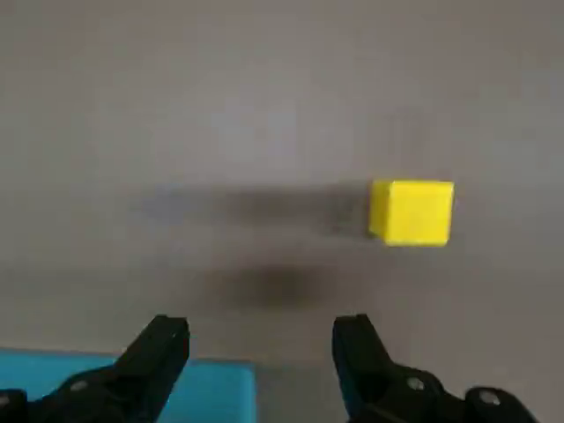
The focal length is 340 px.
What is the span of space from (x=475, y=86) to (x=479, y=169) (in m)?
0.074

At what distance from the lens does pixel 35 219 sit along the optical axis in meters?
0.301

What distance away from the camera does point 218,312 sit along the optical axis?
1.046 feet

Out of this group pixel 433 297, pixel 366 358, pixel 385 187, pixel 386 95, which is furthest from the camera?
pixel 433 297

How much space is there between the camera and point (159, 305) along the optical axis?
1.035ft

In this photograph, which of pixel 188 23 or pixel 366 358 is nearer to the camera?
pixel 366 358

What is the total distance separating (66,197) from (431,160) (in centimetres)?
32.7

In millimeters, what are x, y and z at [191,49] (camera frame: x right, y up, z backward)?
(-79, 140, -286)

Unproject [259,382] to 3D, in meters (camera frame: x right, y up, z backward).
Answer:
(-0.025, -0.163, -0.330)

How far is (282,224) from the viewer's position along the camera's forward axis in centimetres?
31.0

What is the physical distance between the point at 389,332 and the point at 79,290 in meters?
0.293

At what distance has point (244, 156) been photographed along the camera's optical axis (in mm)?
300

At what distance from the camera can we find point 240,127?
11.69 inches

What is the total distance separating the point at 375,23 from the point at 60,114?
0.921 feet

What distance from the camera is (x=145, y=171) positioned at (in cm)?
29.9

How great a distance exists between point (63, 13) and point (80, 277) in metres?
0.225

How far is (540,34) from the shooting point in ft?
0.967

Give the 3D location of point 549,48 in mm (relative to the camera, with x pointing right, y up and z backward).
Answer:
(232, 146, -297)

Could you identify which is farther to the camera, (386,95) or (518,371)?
(518,371)

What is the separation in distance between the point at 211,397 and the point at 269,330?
0.079 meters

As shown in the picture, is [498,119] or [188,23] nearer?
[188,23]

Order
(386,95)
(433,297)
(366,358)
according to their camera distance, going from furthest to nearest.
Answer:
1. (433,297)
2. (386,95)
3. (366,358)

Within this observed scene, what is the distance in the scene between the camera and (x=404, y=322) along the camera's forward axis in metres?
0.328
